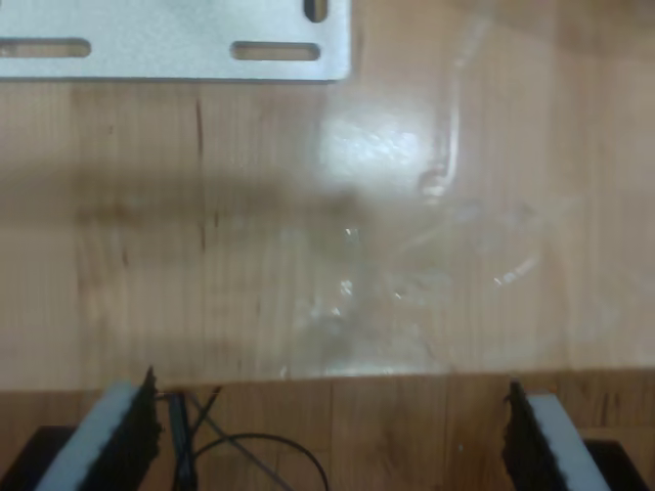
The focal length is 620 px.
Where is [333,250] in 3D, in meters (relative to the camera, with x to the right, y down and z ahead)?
(-0.001, 0.002, 0.231)

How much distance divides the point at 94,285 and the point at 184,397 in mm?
52

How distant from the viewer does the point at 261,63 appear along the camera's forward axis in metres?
0.211

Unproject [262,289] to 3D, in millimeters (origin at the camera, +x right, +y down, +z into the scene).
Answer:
(-27, 17, 228)

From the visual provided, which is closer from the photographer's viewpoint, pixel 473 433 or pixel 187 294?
pixel 187 294

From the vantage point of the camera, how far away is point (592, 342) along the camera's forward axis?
0.254m

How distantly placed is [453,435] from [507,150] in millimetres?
114

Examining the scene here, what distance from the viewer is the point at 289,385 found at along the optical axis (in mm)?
235

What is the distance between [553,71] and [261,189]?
4.63 inches

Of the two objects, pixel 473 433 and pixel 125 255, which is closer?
pixel 125 255

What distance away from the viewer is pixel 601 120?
0.790 ft

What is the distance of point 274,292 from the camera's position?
0.229 meters

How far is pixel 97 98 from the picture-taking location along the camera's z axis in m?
0.209

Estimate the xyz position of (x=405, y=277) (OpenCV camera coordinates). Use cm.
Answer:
(2.7, 1.3, 23.7)

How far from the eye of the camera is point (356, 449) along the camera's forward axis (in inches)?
9.61

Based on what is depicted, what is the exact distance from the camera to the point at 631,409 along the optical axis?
26.2 cm

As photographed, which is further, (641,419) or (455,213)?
(641,419)

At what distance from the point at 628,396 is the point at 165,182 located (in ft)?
0.671

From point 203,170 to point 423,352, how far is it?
0.355ft

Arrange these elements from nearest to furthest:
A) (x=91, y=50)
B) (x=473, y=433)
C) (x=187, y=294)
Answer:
(x=91, y=50), (x=187, y=294), (x=473, y=433)

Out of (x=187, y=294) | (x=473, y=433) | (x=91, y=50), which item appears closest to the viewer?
(x=91, y=50)

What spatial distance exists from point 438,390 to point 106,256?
0.441 ft

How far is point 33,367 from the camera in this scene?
0.718 feet
